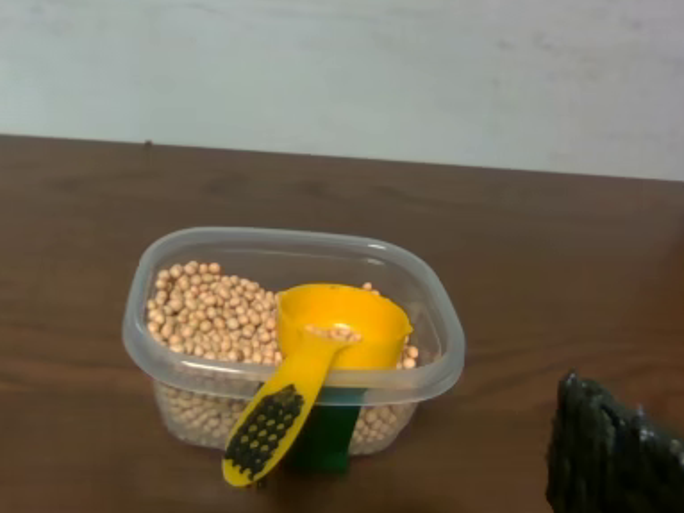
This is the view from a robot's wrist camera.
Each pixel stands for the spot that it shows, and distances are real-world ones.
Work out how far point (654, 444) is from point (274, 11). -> 53.5 centimetres
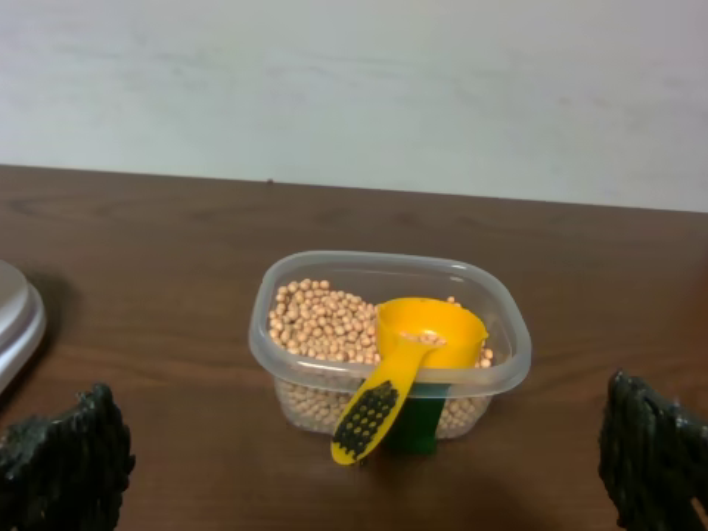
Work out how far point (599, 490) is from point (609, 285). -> 25.2 centimetres
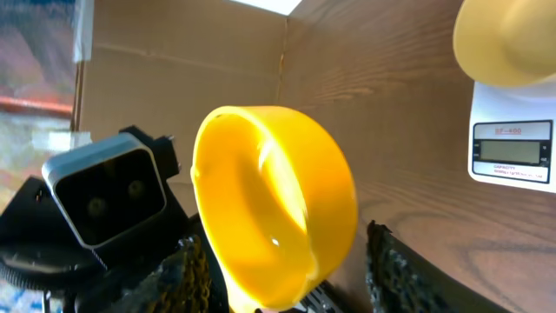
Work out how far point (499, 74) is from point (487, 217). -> 15.4 centimetres
